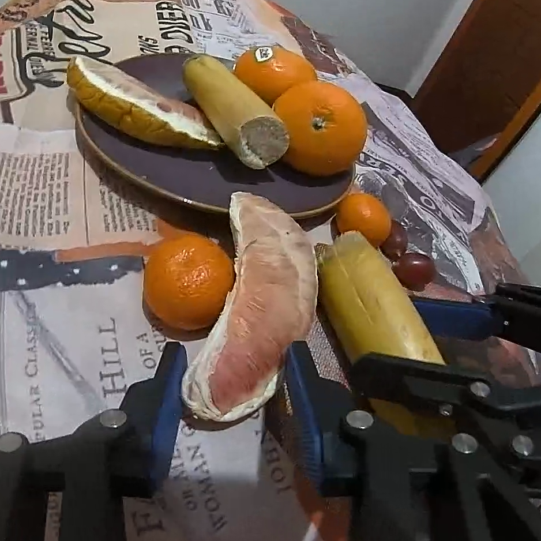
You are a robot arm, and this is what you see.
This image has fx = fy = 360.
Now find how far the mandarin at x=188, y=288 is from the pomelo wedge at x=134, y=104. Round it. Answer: 12 centimetres
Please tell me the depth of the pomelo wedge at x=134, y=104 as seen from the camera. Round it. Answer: 18 centimetres
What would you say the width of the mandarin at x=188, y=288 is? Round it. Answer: 3 centimetres
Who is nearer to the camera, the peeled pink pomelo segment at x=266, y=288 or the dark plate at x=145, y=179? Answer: the peeled pink pomelo segment
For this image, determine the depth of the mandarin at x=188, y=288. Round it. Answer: 12 centimetres
